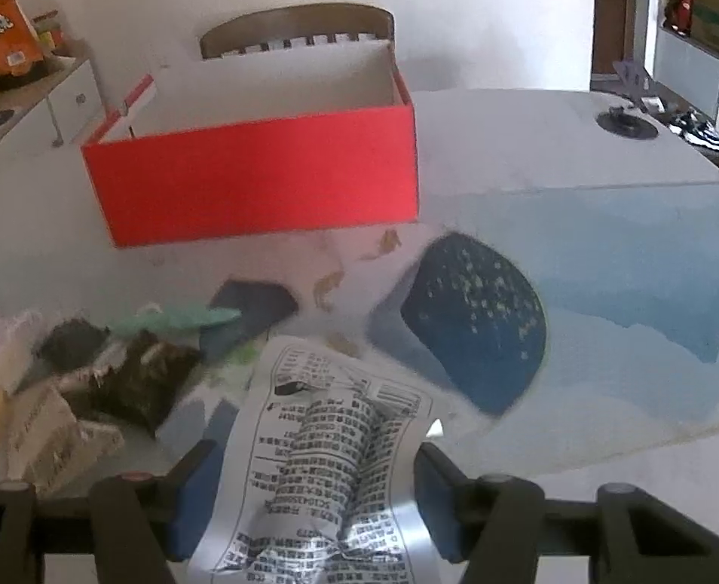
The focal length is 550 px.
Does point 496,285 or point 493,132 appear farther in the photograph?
point 493,132

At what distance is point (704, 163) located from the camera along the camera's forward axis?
55.8cm

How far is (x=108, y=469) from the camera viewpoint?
0.300 meters

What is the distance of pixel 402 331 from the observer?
379mm

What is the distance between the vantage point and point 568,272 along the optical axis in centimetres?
41.8

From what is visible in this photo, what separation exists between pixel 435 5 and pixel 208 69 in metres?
0.874

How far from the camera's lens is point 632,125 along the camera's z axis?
24.90 inches

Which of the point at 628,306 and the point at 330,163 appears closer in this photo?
the point at 628,306

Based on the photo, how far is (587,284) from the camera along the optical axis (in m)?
0.404

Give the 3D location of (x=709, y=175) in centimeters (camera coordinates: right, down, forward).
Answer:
(39.6, -13.5, 53.7)

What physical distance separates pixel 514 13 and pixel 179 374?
51.27 inches

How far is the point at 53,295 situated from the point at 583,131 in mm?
598

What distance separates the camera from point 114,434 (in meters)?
0.290

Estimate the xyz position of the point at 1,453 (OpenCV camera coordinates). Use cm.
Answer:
(-24.0, 10.7, 31.1)

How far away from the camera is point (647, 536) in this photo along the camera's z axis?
7.7 cm

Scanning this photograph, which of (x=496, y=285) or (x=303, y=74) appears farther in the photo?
(x=303, y=74)

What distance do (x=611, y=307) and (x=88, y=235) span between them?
1.577 feet

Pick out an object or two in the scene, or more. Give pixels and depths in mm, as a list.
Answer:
- crumpled white printed packet [332,455]: 145 mm
- round table [671,447]: 286 mm
- dark packet [140,378]: 319 mm
